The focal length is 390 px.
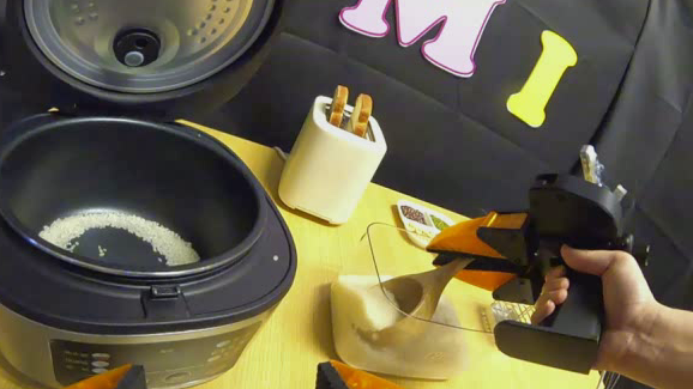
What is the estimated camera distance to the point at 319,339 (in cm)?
38.2

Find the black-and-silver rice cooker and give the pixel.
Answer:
[131, 285]

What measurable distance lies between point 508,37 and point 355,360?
891mm

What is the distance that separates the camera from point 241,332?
0.670 ft

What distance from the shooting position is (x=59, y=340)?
133mm

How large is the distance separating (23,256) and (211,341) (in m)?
0.116

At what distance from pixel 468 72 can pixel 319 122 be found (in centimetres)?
51.2

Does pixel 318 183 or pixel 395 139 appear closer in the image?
pixel 318 183

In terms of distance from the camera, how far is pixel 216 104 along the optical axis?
33.9 cm

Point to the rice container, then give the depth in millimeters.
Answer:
(396, 321), 333 millimeters

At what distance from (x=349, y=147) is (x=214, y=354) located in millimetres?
390

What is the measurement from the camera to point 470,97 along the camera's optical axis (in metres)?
0.892

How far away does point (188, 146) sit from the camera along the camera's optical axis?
1.037 ft

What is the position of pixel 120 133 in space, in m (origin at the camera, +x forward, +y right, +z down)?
(0.285, -0.192, -0.062)

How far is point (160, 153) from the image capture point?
31.2 centimetres

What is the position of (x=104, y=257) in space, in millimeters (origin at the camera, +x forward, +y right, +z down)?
(268, -197, 62)

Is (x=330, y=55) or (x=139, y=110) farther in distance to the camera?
(x=330, y=55)

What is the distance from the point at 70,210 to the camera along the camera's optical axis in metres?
0.275

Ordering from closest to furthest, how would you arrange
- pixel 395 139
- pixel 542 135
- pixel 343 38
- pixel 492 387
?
1. pixel 492 387
2. pixel 343 38
3. pixel 395 139
4. pixel 542 135
